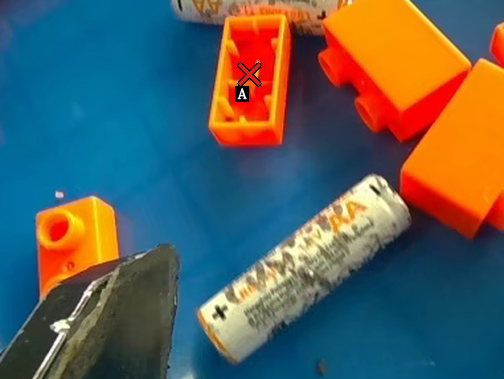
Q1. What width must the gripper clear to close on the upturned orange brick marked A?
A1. 1.7 centimeters.

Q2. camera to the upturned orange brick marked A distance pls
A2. 12.7 centimeters.

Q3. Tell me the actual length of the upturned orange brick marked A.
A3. 3.3 centimeters.

